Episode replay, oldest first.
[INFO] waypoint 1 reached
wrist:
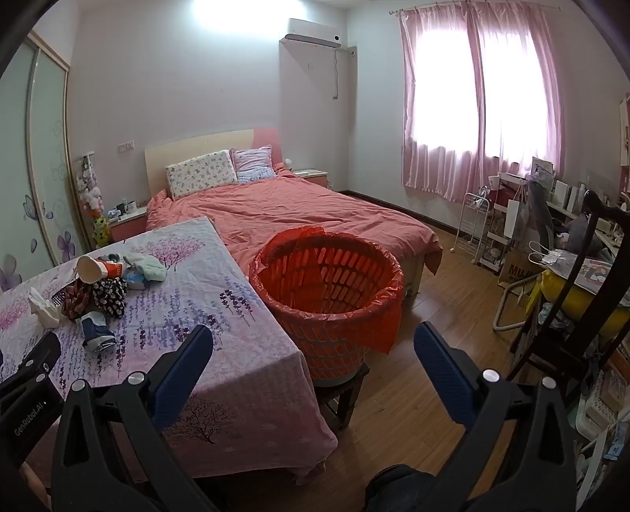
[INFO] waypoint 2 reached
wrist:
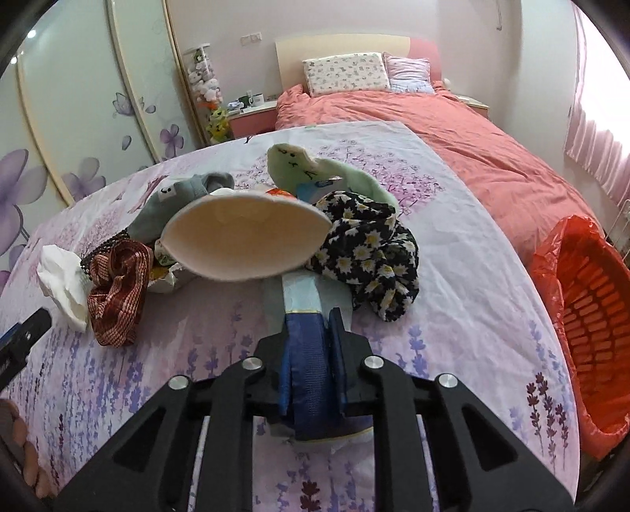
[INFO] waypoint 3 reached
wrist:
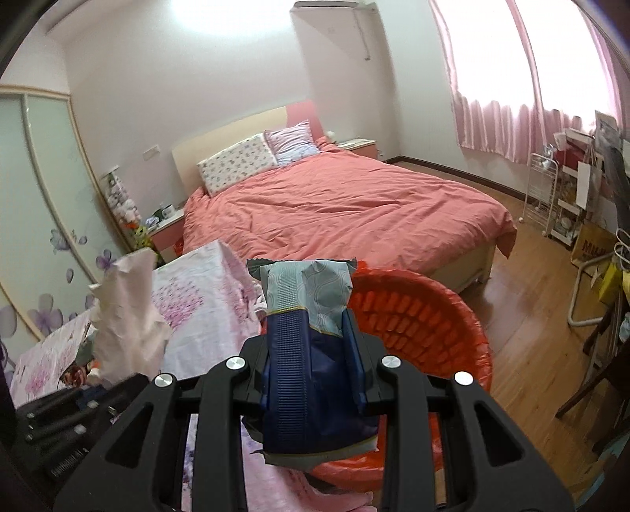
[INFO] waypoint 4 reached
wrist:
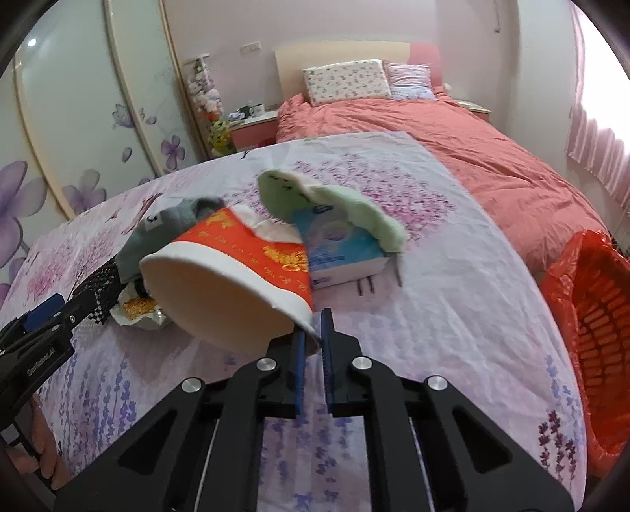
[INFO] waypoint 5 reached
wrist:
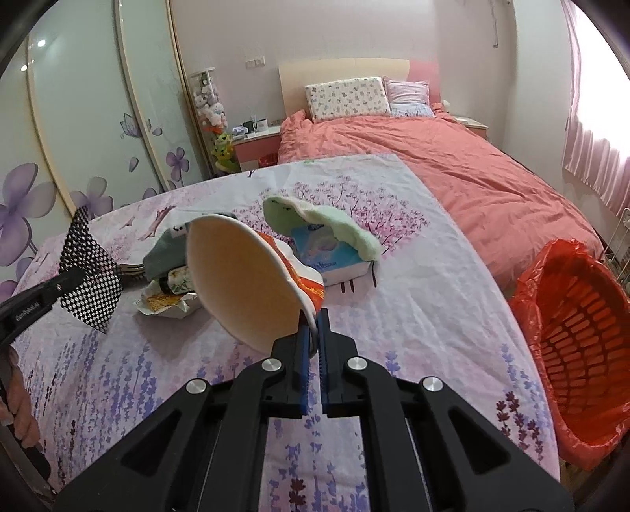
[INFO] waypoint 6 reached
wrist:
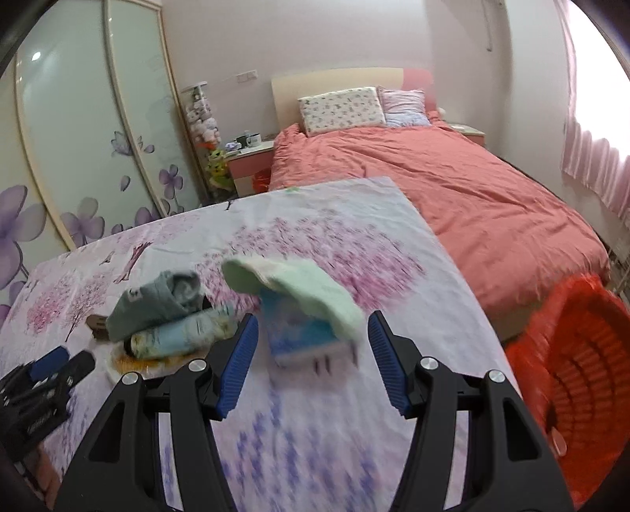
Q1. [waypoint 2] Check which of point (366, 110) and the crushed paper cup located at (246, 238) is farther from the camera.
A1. Point (366, 110).

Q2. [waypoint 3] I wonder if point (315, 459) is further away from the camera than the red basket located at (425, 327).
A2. No.

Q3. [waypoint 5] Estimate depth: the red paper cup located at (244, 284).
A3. Roughly 12.8 cm.

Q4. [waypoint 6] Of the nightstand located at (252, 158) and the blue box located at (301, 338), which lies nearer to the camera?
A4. The blue box.

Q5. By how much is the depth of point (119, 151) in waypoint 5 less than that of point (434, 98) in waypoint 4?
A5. 57.1 cm.

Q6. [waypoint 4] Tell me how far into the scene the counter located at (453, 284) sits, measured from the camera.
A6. Roughly 15.0 cm.

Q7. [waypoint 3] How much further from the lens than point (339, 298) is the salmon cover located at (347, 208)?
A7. Roughly 100.9 cm.

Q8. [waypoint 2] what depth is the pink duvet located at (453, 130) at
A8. Roughly 101.3 cm.

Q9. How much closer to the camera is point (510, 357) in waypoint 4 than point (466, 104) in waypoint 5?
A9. 176.2 cm.

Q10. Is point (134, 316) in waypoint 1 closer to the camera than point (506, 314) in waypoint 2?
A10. No.

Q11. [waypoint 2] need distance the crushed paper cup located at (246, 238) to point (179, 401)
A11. Roughly 8.9 cm.

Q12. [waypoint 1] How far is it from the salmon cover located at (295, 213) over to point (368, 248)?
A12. Roughly 101.3 cm.

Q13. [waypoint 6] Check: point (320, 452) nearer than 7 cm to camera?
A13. No.

